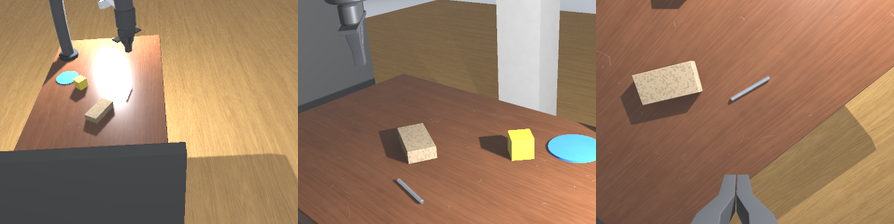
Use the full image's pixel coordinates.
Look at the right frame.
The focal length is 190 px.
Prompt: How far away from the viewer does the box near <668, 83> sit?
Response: about 31.2 cm

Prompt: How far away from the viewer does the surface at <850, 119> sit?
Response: about 118.0 cm

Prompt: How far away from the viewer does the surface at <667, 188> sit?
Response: about 38.8 cm

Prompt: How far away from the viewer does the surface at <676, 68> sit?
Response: about 30.6 cm

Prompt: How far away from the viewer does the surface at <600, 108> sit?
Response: about 34.9 cm

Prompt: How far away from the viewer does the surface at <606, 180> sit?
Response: about 38.5 cm

